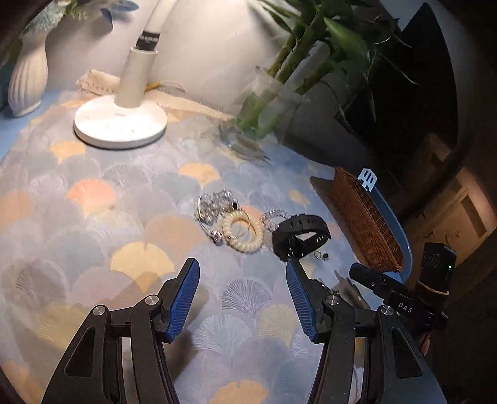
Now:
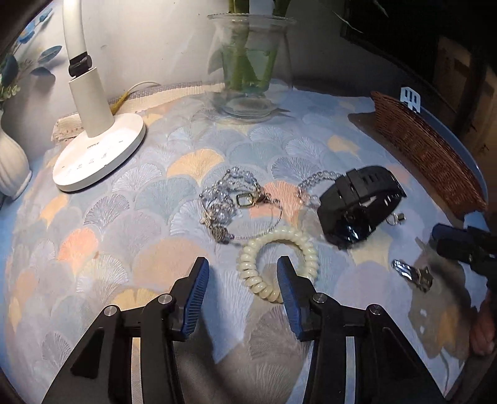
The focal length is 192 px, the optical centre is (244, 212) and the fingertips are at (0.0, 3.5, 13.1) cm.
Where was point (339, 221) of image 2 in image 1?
[284, 243]
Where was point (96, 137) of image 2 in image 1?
[123, 109]
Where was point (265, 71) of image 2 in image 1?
[268, 125]
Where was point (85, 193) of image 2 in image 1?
[104, 152]
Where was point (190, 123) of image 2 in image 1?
[200, 139]
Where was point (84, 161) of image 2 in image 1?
[112, 125]
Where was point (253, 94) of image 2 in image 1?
[249, 136]
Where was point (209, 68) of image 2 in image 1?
[233, 101]
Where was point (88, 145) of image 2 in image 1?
[115, 111]
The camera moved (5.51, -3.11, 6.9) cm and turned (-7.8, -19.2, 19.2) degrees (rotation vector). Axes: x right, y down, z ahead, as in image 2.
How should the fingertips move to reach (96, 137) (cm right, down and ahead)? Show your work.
In image 1: (123, 109)
Lens distortion: too large to triangulate
Estimated depth ≈ 20.2 cm
Right of the camera ≈ -21.6 cm
Down from the camera ≈ -10.9 cm
Offset = (right, down, depth) - fingertips = (-21.6, -10.9, 20.2) - (0.0, 3.5, 13.1) = (-21.6, -14.4, 7.1) cm
Between the fingers? no
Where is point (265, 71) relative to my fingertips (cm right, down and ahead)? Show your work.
In image 1: (268, 125)
Lens distortion: too large to triangulate
Estimated depth ≈ 21.3 cm
Right of the camera ≈ 2.9 cm
Down from the camera ≈ -19.5 cm
Offset = (right, down, depth) - fingertips = (2.9, -19.5, 21.3) - (0.0, 3.5, 13.1) = (2.9, -23.0, 8.2) cm
Between the fingers? no
